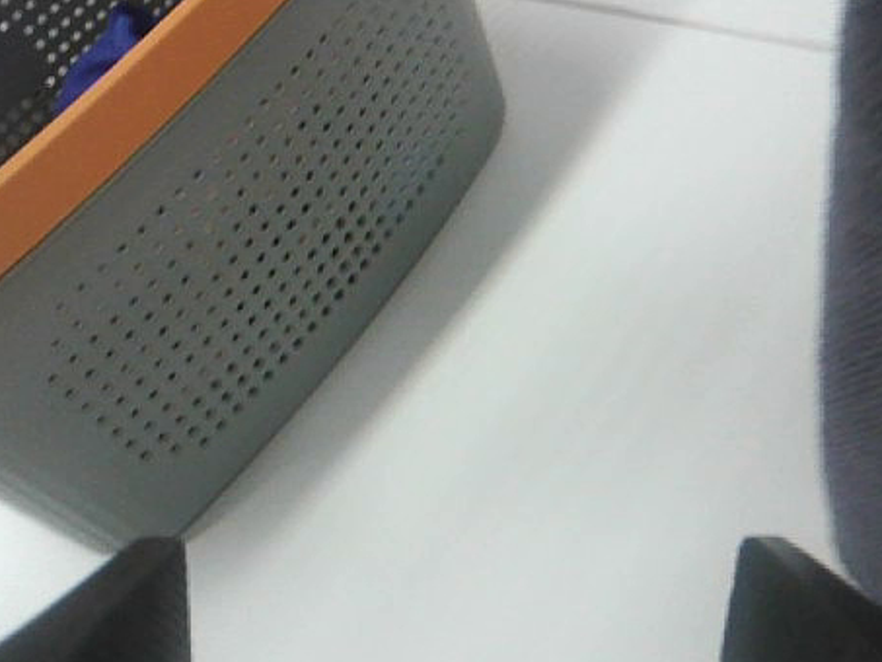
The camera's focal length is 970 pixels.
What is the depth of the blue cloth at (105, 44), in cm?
54.8
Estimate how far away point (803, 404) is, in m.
0.402
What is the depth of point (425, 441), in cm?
45.0
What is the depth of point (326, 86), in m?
0.408
